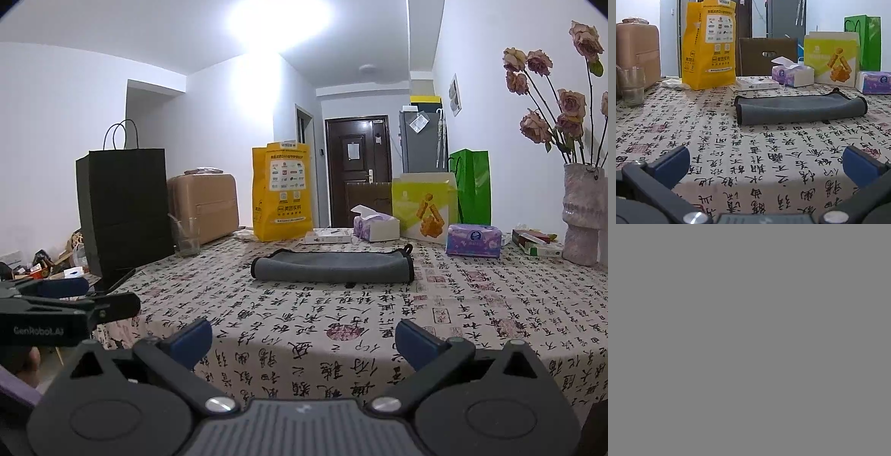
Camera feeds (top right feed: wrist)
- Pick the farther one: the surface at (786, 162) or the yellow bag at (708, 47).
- the yellow bag at (708, 47)
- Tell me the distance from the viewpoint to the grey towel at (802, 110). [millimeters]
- approximately 487mm
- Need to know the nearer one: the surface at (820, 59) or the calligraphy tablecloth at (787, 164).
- the calligraphy tablecloth at (787, 164)
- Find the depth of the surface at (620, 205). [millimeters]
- approximately 62mm
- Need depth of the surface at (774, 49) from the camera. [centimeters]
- approximately 155.9cm
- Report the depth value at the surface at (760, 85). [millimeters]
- approximately 785mm
